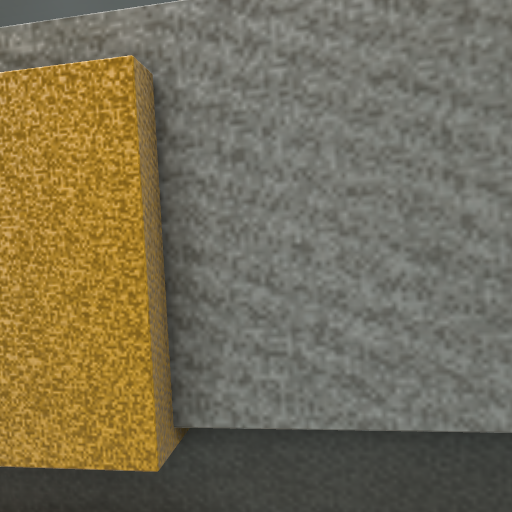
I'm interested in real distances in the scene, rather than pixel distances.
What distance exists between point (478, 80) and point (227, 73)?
0.204 m

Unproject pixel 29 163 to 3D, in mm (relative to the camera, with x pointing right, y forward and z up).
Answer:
(-190, 370, 78)

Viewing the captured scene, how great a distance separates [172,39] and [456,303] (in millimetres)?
330

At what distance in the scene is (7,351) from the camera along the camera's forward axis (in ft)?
1.248

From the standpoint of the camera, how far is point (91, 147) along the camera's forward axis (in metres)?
0.361

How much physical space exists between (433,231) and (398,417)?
15.7 centimetres

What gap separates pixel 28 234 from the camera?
0.373 meters

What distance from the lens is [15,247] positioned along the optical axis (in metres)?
0.375

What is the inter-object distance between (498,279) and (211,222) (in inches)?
9.47

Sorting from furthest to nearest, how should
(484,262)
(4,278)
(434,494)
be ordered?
(434,494)
(4,278)
(484,262)

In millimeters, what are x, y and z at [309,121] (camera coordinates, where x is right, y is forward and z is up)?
(45, 371, 113)

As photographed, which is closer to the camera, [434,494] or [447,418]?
[447,418]

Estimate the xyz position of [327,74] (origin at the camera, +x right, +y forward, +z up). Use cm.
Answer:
(6.0, 36.7, 15.1)

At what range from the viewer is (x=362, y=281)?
1.211 feet

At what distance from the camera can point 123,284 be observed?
0.361 meters

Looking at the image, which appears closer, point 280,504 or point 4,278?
point 4,278

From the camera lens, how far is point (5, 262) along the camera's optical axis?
37.7 centimetres

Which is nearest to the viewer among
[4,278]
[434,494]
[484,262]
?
[484,262]

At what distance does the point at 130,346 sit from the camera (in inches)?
14.25

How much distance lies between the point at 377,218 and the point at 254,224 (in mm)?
103

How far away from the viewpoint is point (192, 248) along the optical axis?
1.285ft

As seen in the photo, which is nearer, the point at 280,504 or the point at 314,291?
the point at 314,291

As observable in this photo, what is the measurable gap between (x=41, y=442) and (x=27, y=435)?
0.046 feet
